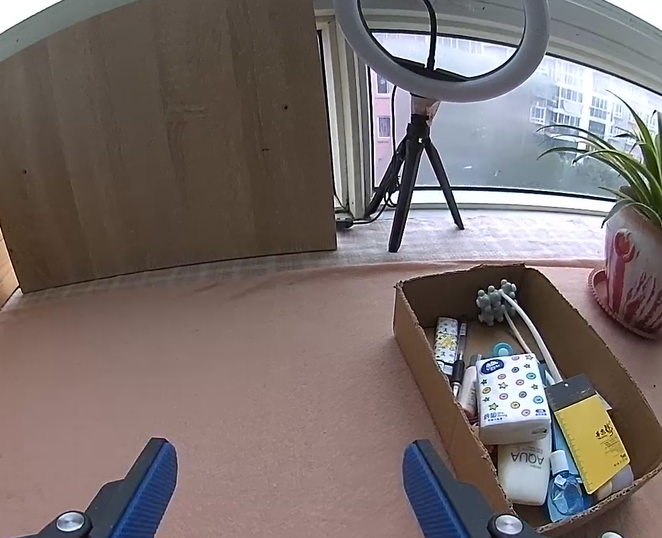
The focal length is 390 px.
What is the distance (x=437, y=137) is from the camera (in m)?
0.635

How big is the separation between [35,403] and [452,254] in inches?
22.47

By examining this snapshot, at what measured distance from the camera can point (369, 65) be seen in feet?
1.478

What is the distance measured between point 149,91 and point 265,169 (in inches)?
7.74

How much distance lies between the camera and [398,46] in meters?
0.488

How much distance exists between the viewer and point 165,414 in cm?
31.8

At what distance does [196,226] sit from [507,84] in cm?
45.5

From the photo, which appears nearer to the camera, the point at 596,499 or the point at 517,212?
the point at 596,499

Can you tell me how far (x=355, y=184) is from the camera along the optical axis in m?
0.609

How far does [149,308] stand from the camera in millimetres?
459

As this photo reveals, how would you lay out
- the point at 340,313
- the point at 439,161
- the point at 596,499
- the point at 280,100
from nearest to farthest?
1. the point at 596,499
2. the point at 340,313
3. the point at 280,100
4. the point at 439,161

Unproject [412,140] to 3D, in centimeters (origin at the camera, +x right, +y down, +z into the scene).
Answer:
(11.4, -18.0, 51.2)

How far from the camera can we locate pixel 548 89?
0.587 meters

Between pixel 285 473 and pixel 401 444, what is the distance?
0.318ft

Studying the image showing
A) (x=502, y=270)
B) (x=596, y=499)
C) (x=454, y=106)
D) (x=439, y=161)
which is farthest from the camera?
(x=454, y=106)

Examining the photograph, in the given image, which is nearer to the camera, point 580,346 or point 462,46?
point 580,346

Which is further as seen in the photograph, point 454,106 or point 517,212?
point 517,212

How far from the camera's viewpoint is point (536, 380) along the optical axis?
0.850 ft

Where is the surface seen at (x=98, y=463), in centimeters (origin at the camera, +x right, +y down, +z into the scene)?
(-20.8, 16.7, 26.9)

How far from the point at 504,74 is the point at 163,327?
1.694ft

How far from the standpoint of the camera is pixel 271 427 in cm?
30.6

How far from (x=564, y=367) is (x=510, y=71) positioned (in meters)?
0.341

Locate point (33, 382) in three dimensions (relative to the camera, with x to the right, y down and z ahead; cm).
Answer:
(-35.6, 12.1, 35.1)
